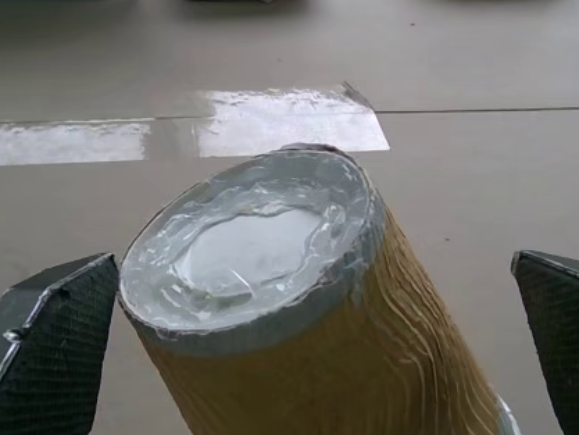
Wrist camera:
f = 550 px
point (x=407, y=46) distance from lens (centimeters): 33
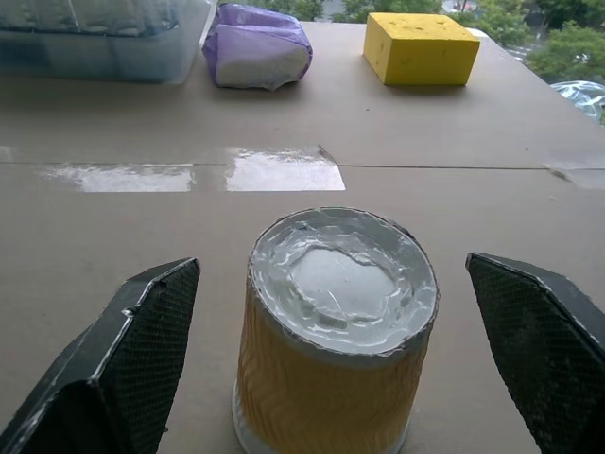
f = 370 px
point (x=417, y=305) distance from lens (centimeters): 10
